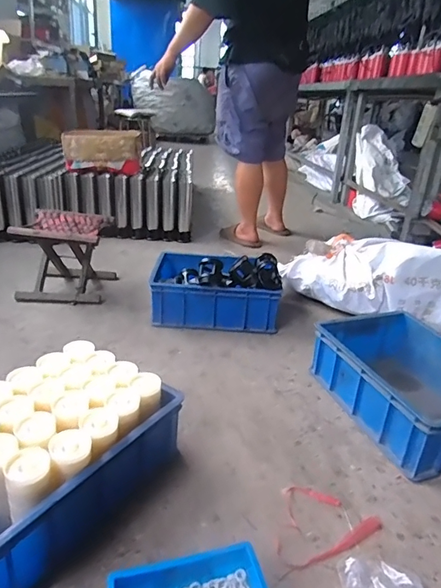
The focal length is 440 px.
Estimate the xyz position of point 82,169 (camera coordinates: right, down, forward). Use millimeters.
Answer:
(-682, -616, 2145)

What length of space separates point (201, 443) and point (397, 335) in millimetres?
618

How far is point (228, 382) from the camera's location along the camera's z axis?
1092 millimetres

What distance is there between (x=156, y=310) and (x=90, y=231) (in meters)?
0.367

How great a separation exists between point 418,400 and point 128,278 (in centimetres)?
106.6

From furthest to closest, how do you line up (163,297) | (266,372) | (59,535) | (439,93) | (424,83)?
(424,83)
(439,93)
(163,297)
(266,372)
(59,535)

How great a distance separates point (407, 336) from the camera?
1161 millimetres

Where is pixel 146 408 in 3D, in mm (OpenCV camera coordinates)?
(-132, 204, 780)

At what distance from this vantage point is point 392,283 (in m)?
1.363

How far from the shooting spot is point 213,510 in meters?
0.764

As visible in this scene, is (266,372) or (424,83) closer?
(266,372)

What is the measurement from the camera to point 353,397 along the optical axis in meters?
1.029

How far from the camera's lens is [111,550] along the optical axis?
27.20 inches

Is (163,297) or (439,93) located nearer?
(163,297)

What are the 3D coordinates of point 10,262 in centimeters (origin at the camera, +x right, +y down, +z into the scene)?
(-83.2, -12.6, 172.5)

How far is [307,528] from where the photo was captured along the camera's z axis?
2.438 feet

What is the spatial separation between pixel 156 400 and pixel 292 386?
1.408 ft

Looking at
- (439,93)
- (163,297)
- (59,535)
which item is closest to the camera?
(59,535)

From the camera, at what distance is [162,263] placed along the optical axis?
1483 millimetres

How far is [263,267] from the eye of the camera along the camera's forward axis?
4.651 ft

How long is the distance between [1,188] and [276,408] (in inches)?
62.08

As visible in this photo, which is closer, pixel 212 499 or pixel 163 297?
pixel 212 499

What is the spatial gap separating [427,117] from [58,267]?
175.1 centimetres
